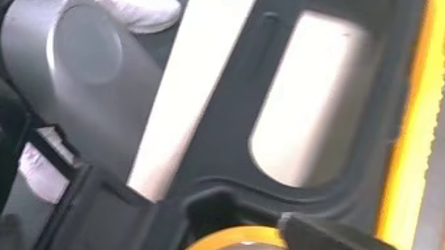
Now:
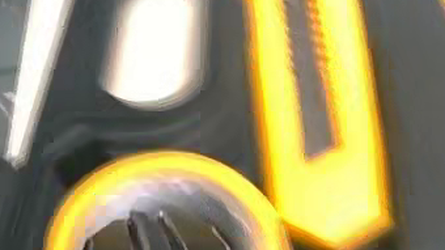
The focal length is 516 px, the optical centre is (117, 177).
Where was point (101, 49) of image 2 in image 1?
[258, 99]
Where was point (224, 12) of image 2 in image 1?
[383, 91]
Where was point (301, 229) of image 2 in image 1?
out of view
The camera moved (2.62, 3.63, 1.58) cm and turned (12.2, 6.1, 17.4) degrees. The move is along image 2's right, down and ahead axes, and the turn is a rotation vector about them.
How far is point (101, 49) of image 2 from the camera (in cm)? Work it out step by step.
In image 1: (258, 99)
Lens distortion: small
Without the rotation = (258, 99) rotated by (-12.2, -6.1, -17.4) degrees = (187, 179)
Parallax in y = 179 − 49 = 130 px
Pixels from centre = 179 − 177 = 2 px
Depth = (focal length × move down − pixels from centre × move ahead) ÷ parallax = (516 × 3.63 − 2 × 1.58) ÷ 130 = (1873.08 − 3.16) ÷ 130 = 1869.92 ÷ 130 = 14.4 cm
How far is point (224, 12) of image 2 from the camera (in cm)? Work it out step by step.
In image 1: (383, 91)
Lens distortion: small
Without the rotation = (383, 91) rotated by (-12.2, -6.1, -17.4) degrees = (293, 139)
Parallax in y = 139 − 12 = 127 px
Pixels from centre = 139 − 177 = -38 px
Depth = (focal length × move down − pixels from centre × move ahead) ÷ parallax = (516 × 3.63 − (-38) × 1.58) ÷ 127 = (1873.08 − (-60.04)) ÷ 127 = 1933.12 ÷ 127 = 15.2 cm
